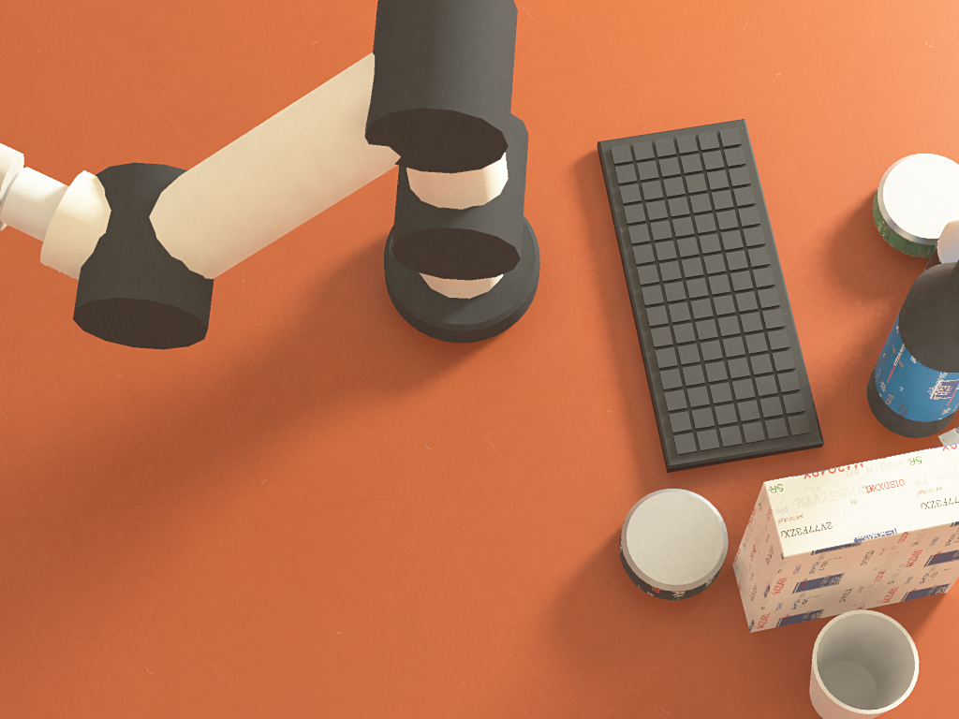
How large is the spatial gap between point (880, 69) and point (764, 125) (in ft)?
0.387

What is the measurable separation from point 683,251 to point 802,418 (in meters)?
0.176

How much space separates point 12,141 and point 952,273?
821 millimetres

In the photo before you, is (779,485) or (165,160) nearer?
(779,485)

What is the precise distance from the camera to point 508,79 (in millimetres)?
1566

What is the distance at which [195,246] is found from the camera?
1.627 meters

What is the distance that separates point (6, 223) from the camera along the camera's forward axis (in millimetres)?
1672

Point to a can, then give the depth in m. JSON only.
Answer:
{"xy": [673, 544], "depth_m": 1.787}

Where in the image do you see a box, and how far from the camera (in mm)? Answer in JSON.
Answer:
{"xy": [851, 538], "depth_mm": 1603}

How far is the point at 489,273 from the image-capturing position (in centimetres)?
177.2

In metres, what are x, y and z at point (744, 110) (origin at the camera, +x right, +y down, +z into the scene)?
(0.230, -0.217, 1.966)

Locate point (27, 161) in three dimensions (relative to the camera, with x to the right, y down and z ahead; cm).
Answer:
(-39.0, -17.1, 194.7)

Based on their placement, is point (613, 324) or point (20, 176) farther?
point (613, 324)

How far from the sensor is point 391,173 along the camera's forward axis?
194.4 cm

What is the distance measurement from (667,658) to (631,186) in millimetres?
406

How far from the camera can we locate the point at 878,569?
5.544 feet

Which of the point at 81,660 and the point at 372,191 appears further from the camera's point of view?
the point at 372,191

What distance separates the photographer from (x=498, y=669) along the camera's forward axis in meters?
1.786

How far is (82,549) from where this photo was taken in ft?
5.975
